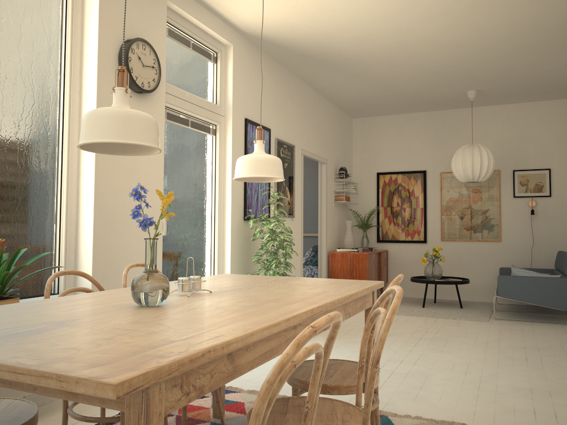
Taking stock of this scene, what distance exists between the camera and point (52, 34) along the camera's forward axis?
298 centimetres

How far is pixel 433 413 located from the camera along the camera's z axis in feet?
8.89

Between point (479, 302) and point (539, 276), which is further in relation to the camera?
point (479, 302)

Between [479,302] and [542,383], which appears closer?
[542,383]

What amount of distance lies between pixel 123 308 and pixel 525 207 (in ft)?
22.5

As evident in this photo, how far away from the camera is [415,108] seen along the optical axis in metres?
7.52

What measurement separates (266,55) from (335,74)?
106 centimetres

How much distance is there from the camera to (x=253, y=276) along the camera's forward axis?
2.59 m

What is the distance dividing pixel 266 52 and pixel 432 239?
4.03 metres

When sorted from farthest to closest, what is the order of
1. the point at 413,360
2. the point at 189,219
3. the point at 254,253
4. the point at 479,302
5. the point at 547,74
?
the point at 479,302 > the point at 547,74 > the point at 254,253 > the point at 189,219 > the point at 413,360

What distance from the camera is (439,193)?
298 inches

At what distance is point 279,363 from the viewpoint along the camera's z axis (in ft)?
2.87

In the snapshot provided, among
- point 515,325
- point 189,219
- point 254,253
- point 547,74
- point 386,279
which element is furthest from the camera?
point 386,279

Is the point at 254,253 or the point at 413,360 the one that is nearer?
the point at 413,360

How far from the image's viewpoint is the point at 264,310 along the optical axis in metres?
1.47

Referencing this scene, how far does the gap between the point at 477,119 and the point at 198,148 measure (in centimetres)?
487

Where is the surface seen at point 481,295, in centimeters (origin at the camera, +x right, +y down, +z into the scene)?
(292, 128, 725)

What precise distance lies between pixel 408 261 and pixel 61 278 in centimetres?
578

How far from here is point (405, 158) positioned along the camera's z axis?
7.80 meters

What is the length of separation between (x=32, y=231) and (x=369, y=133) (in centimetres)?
611

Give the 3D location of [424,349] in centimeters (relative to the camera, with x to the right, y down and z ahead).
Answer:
(121, 120, 420)

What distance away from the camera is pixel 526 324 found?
17.7 feet

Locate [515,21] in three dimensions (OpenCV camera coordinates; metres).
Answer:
(2.08, -1.68, 4.42)
